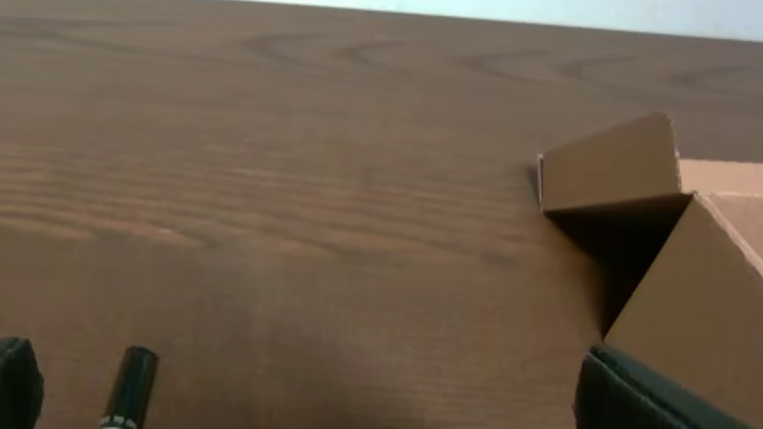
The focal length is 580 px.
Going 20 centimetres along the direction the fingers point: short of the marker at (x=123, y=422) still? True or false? False
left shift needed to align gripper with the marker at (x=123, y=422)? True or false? True
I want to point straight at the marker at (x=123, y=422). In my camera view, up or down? Down
